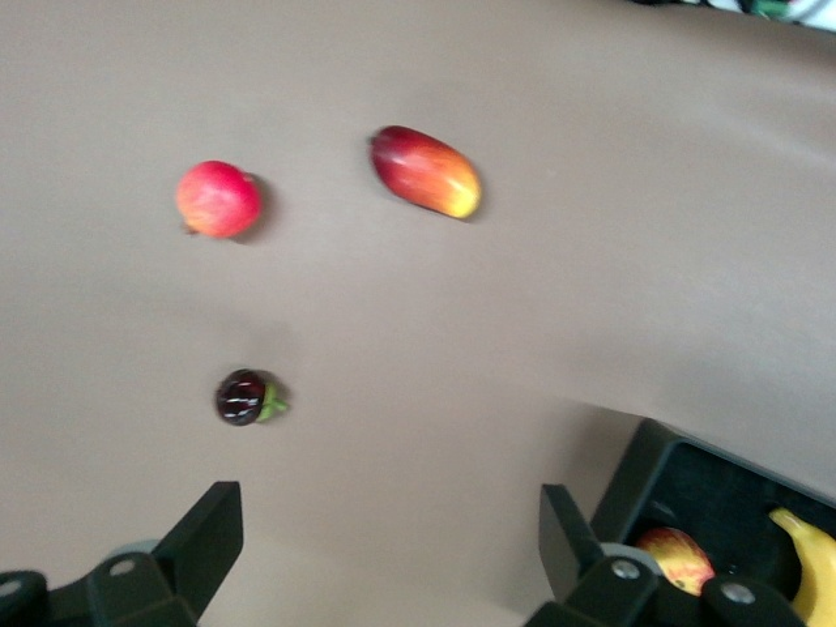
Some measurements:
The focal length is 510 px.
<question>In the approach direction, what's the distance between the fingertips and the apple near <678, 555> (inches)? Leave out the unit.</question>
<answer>11.4</answer>
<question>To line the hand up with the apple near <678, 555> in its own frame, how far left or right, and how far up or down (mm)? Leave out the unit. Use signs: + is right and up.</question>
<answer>[+250, -185]</answer>
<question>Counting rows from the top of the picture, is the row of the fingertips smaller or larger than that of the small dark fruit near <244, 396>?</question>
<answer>larger</answer>
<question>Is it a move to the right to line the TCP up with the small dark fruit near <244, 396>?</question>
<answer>no</answer>
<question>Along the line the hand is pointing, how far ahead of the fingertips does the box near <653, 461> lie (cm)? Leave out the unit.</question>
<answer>27.2</answer>
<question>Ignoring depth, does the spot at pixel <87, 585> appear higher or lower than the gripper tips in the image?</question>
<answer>lower</answer>
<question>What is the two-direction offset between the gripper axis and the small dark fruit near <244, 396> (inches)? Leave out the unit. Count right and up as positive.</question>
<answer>[-7.0, -2.1]</answer>
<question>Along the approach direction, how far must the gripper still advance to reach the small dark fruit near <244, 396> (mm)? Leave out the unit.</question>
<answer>369</answer>
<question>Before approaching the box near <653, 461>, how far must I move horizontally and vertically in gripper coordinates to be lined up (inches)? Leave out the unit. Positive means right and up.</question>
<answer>[+8.4, -3.4]</answer>
